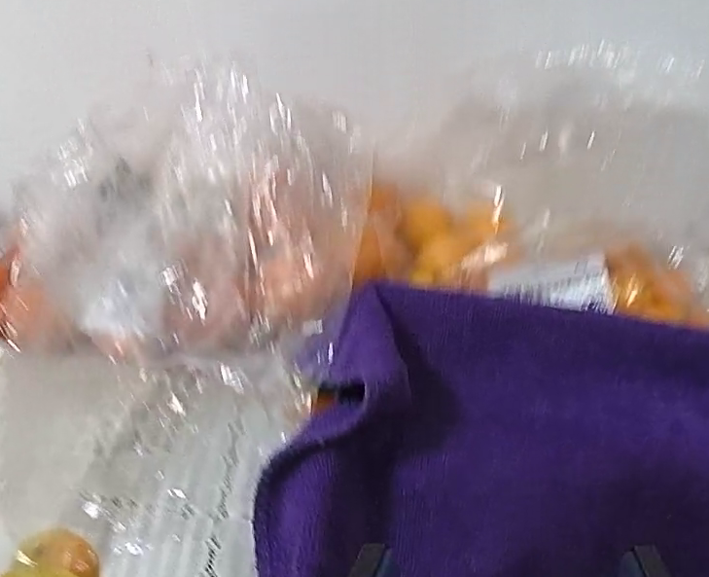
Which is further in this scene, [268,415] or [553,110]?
[553,110]

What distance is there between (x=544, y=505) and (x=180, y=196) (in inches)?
7.79

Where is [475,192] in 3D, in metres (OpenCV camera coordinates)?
(0.053, -0.045, 0.269)

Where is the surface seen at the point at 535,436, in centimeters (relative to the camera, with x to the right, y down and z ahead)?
(7.4, 6.0, 23.2)

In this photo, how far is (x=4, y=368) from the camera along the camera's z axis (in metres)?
0.27

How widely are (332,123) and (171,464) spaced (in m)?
0.17

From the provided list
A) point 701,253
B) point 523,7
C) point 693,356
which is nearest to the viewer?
point 693,356

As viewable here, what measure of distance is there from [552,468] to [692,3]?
0.26 metres

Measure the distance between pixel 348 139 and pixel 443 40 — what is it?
0.08 m

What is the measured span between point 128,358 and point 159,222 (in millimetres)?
61

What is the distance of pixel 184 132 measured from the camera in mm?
256

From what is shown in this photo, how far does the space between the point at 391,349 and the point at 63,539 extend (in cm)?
14.9

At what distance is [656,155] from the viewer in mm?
269

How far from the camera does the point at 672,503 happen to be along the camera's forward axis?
20.3 centimetres

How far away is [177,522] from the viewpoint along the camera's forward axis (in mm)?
208

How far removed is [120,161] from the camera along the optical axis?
256mm

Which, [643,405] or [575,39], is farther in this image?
[575,39]

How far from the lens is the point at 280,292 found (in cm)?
24.9

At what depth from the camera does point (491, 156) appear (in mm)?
277

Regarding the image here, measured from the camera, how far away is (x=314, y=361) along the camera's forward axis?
230 mm

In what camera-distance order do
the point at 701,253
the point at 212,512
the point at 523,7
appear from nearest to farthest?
the point at 212,512, the point at 701,253, the point at 523,7

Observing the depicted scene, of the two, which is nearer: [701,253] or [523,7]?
[701,253]

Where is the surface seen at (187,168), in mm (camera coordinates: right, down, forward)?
(-75, -54, 255)
